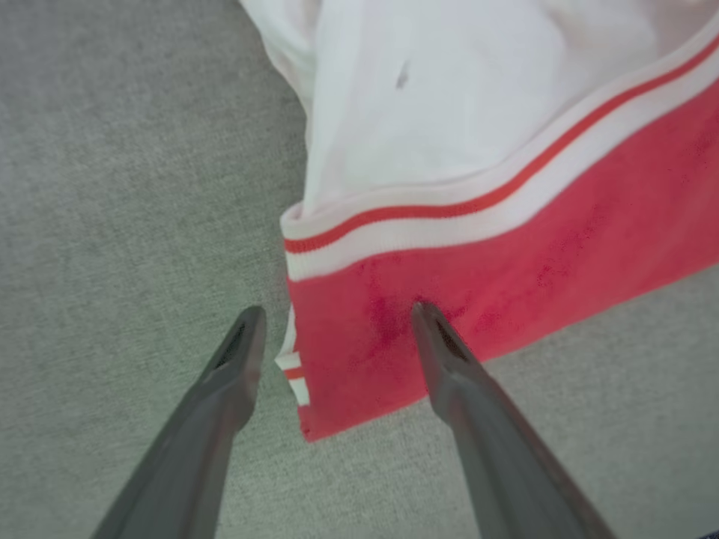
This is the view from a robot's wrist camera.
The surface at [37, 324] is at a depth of 121 mm.
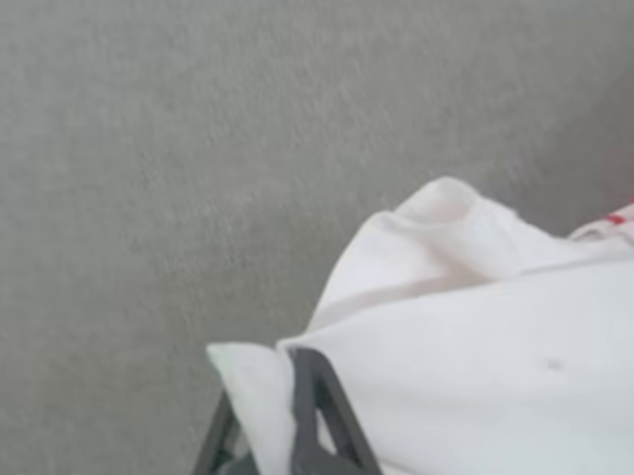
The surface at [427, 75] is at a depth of 279 mm.
